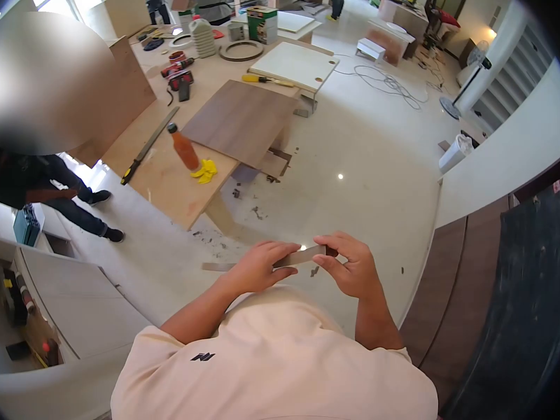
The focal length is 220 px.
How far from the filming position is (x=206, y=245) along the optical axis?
54.00 inches

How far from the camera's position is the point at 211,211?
1203 mm

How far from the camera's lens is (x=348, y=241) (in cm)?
31.0

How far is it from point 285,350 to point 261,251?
192mm

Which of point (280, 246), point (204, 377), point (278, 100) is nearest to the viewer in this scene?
point (204, 377)

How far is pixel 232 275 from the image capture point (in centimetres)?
37.4

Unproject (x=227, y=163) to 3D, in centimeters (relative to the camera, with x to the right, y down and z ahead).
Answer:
(-17.9, -16.1, 71.5)

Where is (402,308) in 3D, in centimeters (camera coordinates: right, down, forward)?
(93.8, 72.7, 130.7)

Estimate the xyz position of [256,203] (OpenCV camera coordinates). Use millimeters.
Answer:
(-163, -44, 1478)

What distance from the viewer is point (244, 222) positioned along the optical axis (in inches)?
56.81

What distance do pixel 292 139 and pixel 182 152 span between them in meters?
1.21

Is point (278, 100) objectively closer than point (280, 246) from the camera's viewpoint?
No

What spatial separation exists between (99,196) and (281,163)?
5.139 feet

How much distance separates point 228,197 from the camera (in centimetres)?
146.6

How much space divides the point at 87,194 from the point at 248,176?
1399 millimetres

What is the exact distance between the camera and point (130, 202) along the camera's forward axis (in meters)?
1.42

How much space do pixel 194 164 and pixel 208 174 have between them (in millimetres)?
66

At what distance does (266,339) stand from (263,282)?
12.5 cm

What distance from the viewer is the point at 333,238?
1.025 ft

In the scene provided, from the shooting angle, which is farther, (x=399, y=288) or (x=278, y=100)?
(x=399, y=288)

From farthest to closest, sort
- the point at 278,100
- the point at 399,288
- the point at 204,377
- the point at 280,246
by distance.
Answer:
the point at 399,288 → the point at 278,100 → the point at 280,246 → the point at 204,377

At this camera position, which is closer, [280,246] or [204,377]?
[204,377]

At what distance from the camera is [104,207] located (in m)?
1.37
